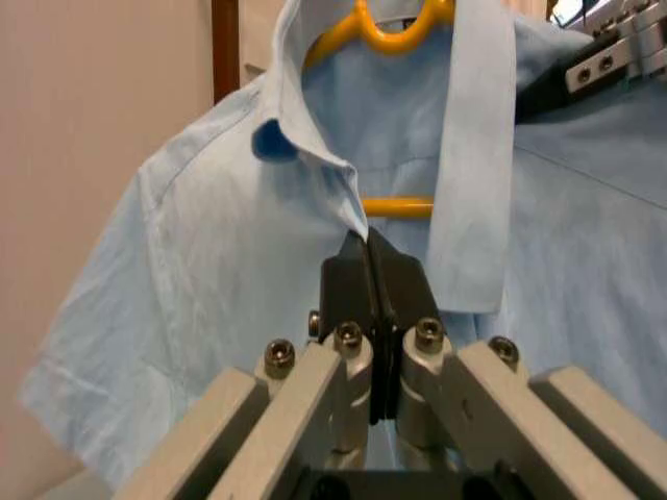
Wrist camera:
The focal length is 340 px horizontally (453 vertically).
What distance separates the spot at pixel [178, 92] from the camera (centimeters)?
The camera is 64.7 centimeters from the spot at pixel [178, 92].
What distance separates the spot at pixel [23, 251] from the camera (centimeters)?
The camera is 45.6 centimeters from the spot at pixel [23, 251].
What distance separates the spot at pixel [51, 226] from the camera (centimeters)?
The camera is 48.2 centimeters from the spot at pixel [51, 226].
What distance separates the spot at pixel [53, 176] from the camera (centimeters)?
The camera is 48.1 centimeters from the spot at pixel [53, 176].
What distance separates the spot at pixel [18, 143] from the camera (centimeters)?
The camera is 44.5 centimeters from the spot at pixel [18, 143].
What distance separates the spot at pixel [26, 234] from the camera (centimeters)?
The camera is 45.9 centimeters from the spot at pixel [26, 234].
